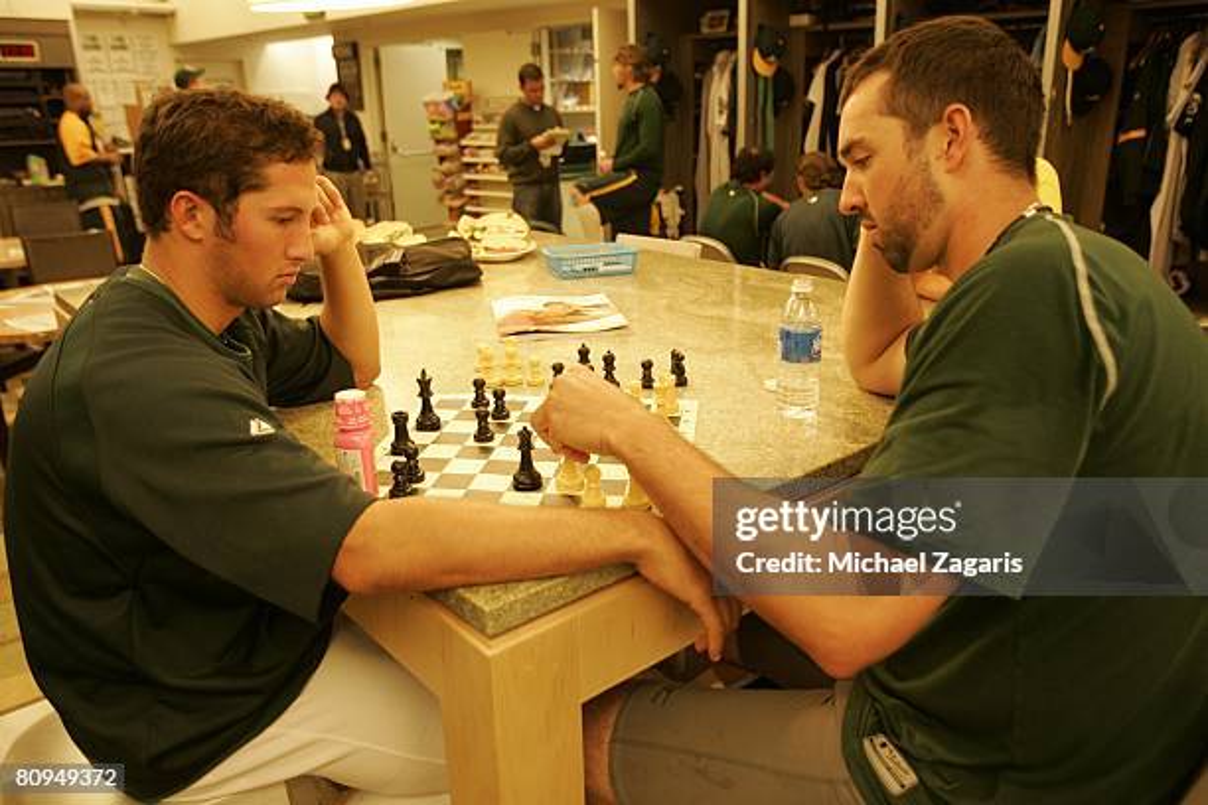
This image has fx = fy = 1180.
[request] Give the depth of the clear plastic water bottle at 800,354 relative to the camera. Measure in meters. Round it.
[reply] Approx. 1.8 meters
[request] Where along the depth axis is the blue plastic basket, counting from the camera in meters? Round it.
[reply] Approx. 2.7 meters
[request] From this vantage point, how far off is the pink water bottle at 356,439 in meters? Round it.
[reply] Approx. 1.5 meters
